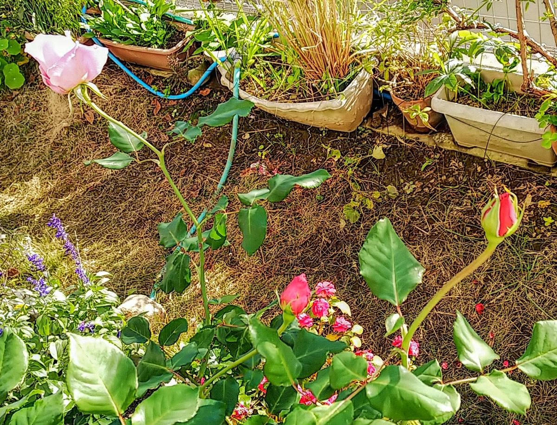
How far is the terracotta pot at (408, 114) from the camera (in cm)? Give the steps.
Endpoints: (390, 91), (419, 131)
Physical span ≈ 17.3 cm
Span in pixels = √((419 - 390)² + (131 - 91)²) = 49 px
Focal length ≈ 580 px
Depth = focal length · physical span / span in pixels = 580 · 17.3 / 49 = 204.8 cm
